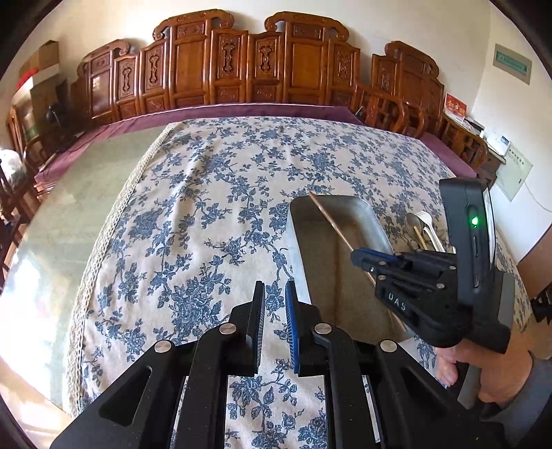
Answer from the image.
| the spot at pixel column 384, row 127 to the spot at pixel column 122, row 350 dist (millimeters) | 1179 |
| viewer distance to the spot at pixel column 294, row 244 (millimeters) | 237 |
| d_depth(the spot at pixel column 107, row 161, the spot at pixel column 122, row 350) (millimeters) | 257 |
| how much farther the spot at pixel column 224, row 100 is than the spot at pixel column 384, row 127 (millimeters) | 218 |
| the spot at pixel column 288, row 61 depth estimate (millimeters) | 940 |
